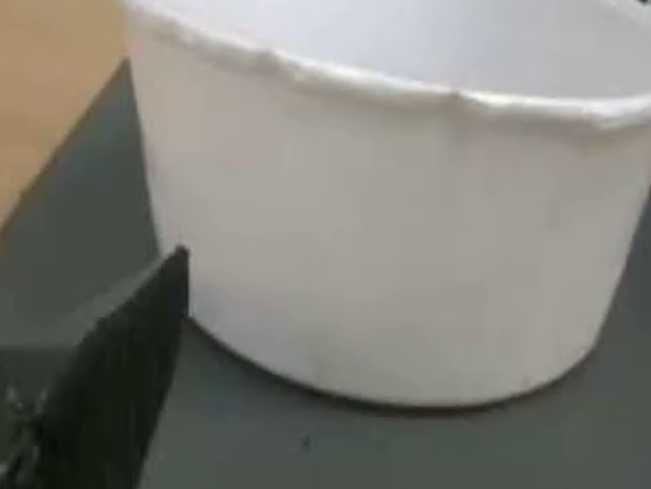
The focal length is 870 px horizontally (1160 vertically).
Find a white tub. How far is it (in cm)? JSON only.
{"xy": [403, 126], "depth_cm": 25.4}
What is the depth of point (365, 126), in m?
0.255
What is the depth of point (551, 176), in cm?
27.4
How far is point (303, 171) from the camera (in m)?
0.265
